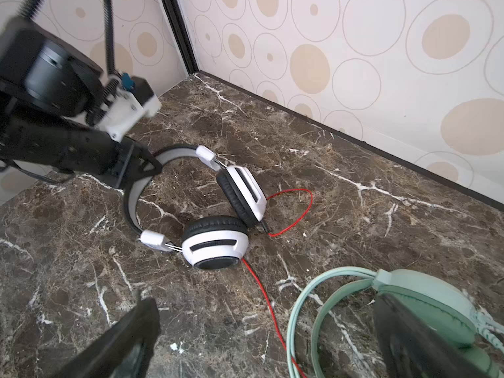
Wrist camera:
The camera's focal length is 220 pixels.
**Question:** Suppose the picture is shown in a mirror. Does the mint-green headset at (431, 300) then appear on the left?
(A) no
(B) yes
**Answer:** B

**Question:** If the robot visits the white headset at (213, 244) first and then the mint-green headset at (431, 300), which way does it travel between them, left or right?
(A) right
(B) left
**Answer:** A

